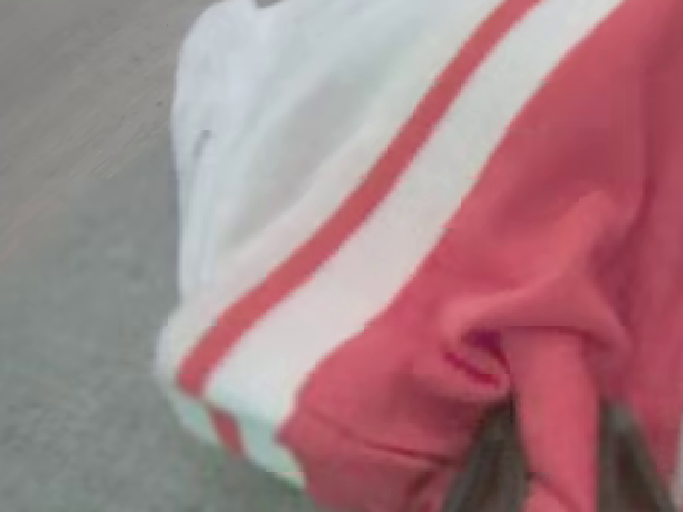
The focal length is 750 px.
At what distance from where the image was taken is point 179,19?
943mm

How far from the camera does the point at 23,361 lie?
0.525 ft

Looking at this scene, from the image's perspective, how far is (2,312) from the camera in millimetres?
172

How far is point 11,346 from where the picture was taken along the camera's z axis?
16.5 centimetres

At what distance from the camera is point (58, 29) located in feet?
3.165

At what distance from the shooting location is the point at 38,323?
167 mm

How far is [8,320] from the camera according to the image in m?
0.170

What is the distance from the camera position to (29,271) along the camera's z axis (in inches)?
7.06

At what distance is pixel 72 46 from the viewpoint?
3.077 ft
